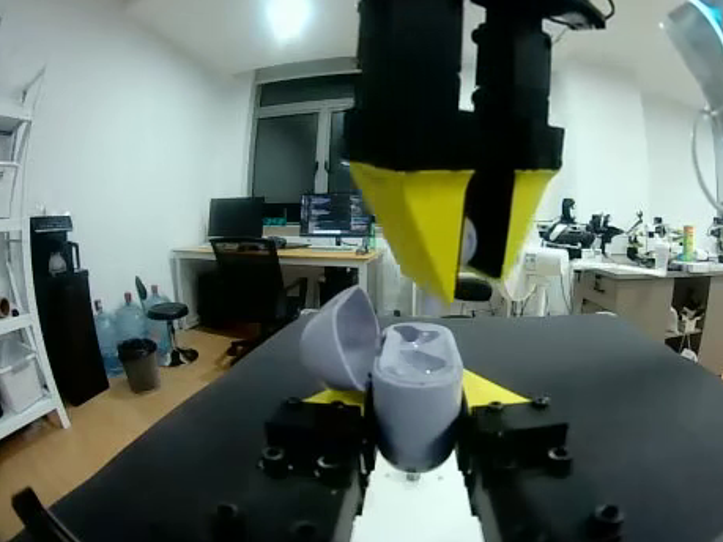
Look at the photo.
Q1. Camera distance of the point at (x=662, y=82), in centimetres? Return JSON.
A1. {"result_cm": 188.0}

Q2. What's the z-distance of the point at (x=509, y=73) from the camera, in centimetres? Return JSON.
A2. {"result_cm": 8.3}

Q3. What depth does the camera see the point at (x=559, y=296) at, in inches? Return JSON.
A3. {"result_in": 75.7}

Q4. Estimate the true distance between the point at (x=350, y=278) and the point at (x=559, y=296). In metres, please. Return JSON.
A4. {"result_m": 1.494}

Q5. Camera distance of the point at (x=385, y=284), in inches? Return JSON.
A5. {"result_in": 113.4}

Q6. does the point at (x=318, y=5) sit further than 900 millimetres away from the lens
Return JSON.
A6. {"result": true}

